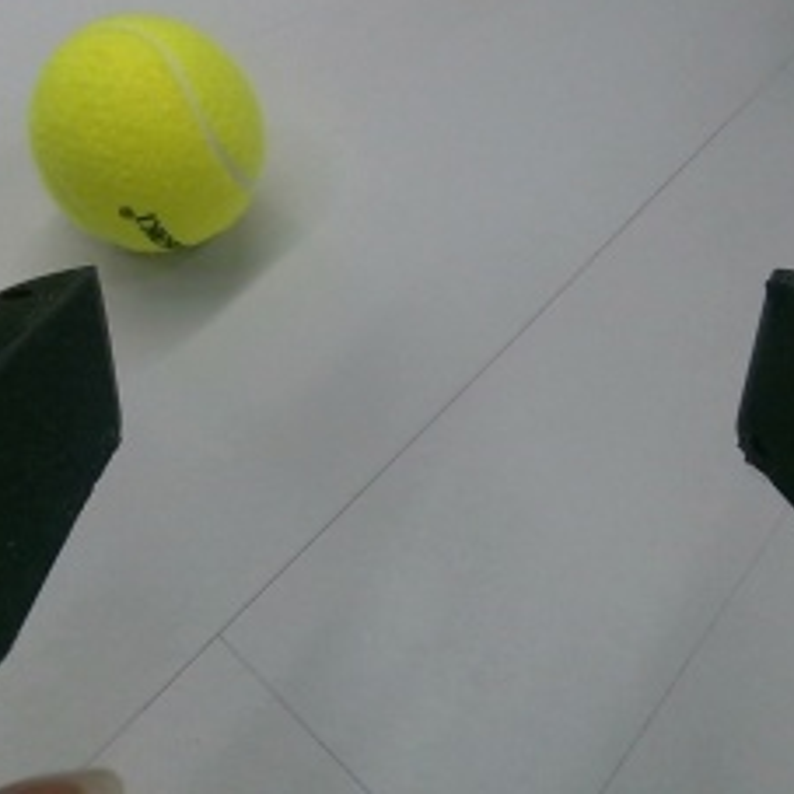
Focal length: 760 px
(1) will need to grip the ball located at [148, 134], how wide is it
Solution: around 6.3 cm
